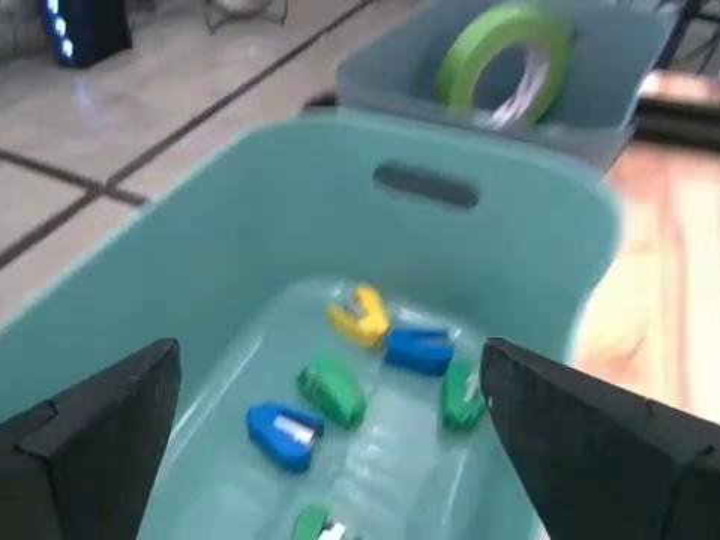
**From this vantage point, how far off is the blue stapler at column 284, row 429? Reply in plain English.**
Roughly 245 millimeters.

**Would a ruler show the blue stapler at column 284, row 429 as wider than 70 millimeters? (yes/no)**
no

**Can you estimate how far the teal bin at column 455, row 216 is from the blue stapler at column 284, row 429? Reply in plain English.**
Estimated: 148 millimeters.

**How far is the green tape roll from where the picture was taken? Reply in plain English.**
Roughly 391 millimeters.

